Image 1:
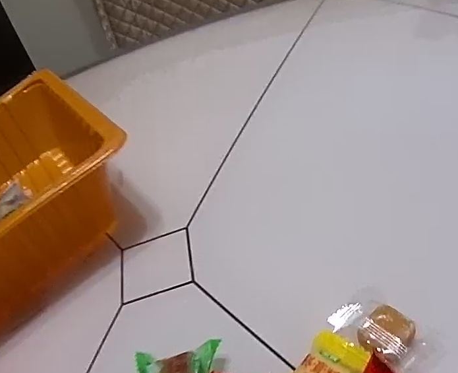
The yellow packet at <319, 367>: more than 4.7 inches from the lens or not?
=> Yes.
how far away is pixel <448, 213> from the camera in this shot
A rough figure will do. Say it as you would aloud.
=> Ten inches.
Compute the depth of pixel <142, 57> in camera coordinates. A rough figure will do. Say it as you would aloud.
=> Twenty-two inches.
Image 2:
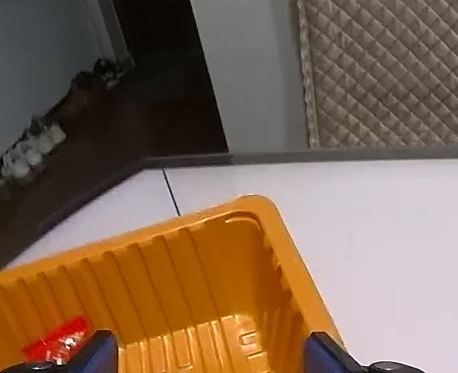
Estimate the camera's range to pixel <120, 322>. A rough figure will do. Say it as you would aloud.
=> Twelve inches.
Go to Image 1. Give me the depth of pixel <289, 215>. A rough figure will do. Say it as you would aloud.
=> Eleven inches.
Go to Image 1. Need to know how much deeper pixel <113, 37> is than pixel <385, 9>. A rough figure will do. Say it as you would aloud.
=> Twenty-five inches.
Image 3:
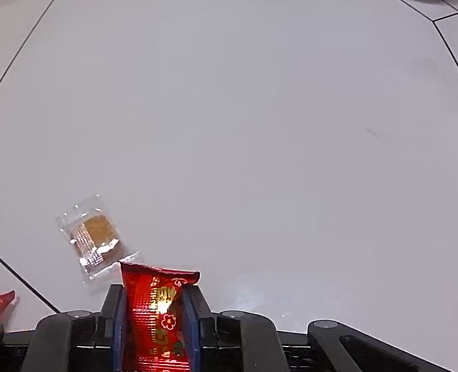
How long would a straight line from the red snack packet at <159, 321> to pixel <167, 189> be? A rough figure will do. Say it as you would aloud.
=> Four inches.
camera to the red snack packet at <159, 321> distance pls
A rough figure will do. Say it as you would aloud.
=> Five inches.
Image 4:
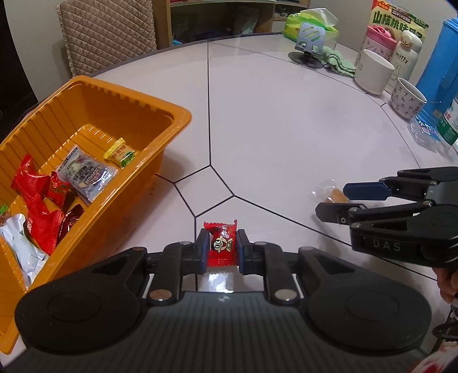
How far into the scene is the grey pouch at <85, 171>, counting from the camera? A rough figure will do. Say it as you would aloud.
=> Seven inches.
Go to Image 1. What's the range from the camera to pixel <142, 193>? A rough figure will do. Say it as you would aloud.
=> Fourteen inches.
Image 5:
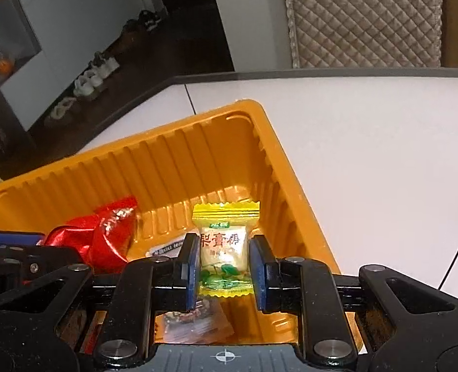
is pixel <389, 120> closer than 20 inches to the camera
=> Yes.
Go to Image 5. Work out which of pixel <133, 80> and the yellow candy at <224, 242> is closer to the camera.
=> The yellow candy at <224, 242>.
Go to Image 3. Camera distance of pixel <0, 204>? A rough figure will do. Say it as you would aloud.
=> Nine inches.
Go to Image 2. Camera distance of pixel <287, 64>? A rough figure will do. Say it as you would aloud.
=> Fifty-one inches.
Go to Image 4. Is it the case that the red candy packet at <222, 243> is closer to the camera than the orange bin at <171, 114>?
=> Yes.
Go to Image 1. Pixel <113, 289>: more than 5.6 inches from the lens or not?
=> Yes.
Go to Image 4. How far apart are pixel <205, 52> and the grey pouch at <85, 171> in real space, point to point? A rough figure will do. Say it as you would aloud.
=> Fourteen inches.
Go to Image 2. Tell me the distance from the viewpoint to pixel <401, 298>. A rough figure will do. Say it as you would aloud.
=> Twelve inches.
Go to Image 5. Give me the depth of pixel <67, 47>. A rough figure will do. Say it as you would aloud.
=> Eighty-three inches.
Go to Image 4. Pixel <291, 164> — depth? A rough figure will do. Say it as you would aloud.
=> Nine inches.
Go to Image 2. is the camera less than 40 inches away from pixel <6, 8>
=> No.
